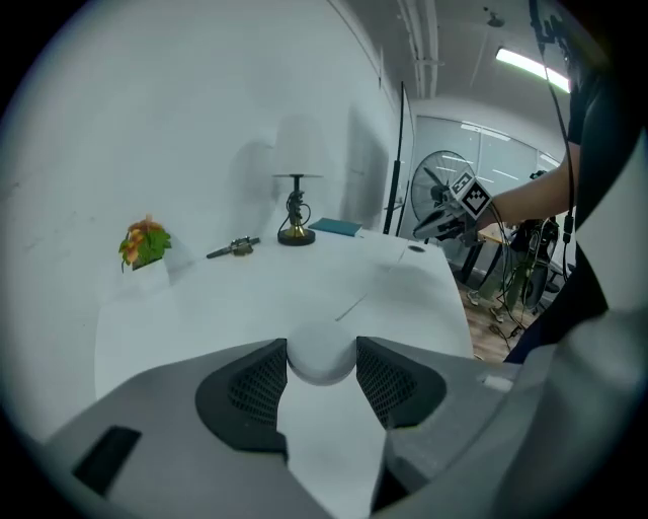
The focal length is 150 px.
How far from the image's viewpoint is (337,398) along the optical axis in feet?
0.431

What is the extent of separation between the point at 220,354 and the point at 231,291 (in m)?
0.248

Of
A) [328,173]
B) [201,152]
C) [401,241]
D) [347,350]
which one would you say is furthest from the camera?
[328,173]

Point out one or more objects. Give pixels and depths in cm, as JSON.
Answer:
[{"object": "case", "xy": [322, 366], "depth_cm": 8.9}]

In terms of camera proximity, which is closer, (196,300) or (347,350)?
(347,350)

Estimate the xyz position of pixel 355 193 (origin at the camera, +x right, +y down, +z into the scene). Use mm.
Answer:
(248, -537, 1127)

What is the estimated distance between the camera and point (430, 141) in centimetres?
191.5

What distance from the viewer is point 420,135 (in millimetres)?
1955

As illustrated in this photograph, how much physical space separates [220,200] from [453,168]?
181.2cm

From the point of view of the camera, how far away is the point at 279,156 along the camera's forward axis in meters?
0.364

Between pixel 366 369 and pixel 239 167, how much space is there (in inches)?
20.57

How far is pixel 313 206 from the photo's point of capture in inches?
28.45

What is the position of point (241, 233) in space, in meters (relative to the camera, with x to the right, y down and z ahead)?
(-0.261, -0.089, 0.446)

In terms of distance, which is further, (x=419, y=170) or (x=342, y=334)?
(x=419, y=170)

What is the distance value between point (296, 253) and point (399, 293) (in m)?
0.285

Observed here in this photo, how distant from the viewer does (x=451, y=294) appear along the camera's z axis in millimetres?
298

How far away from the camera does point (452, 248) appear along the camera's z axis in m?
2.351

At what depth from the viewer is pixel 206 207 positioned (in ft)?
1.081
